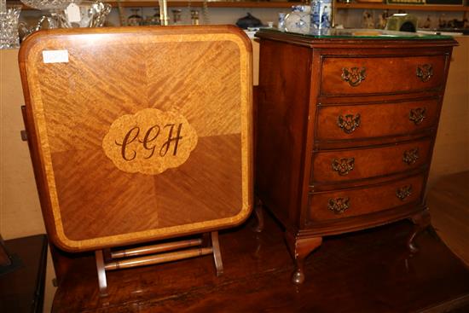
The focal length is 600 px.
physical length of the cabriole leg seen at (300, 253) ... 0.4 ft
the small chest of drawers seen at (346, 132) size along longest axis ... 2.3 ft
depth of the walnut drawer front seen at (381, 74) ... 5.2 ft
range to the small chest of drawers seen at (346, 132) ... 5.3 ft
width (the small chest of drawers seen at (346, 132)) ... 1.6 ft
